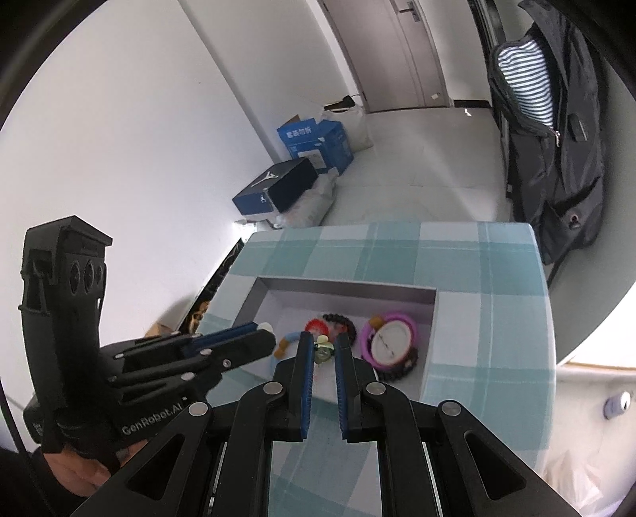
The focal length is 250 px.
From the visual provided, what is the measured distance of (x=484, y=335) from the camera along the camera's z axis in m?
0.185

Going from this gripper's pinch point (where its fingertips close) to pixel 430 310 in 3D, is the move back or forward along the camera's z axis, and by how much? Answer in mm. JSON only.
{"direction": "forward", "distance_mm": 62}

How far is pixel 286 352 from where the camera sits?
25.5cm

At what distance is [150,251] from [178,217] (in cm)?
18.7

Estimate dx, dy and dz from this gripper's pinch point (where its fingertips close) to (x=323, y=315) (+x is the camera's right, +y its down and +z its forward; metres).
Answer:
(-0.003, 0.006, 0.127)

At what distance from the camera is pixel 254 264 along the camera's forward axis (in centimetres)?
37.4

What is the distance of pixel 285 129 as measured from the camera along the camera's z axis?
1.194 m

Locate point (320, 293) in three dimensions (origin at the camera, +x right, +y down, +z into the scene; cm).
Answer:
(-0.4, 1.7, 23.8)

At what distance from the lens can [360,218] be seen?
40.92 inches

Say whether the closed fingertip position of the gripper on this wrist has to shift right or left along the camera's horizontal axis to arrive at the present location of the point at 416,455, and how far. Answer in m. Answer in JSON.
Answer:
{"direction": "right", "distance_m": 0.022}

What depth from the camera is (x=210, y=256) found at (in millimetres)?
1046

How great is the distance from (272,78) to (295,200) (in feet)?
2.933

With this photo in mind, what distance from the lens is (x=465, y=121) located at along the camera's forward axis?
1.345 metres

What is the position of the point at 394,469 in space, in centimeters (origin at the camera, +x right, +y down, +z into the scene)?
(1.7, 4.7, 4.4)

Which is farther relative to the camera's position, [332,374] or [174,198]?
[174,198]

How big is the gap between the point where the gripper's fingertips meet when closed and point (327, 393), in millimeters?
111

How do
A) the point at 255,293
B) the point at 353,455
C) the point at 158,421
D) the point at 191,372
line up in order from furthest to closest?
the point at 255,293
the point at 353,455
the point at 191,372
the point at 158,421

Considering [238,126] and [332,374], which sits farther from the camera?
[238,126]

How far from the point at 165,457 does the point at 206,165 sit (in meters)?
1.162

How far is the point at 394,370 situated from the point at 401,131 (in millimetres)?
1801

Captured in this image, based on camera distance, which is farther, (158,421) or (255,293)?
(255,293)

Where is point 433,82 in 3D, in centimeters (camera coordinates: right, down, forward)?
(95.5, -171.3, 150.0)

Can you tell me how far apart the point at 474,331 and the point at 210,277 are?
1.105 m

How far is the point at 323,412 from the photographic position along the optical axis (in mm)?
203

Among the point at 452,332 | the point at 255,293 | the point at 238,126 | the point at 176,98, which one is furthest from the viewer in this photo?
the point at 238,126

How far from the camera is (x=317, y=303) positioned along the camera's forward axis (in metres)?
0.258

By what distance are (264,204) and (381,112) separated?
1.768 meters
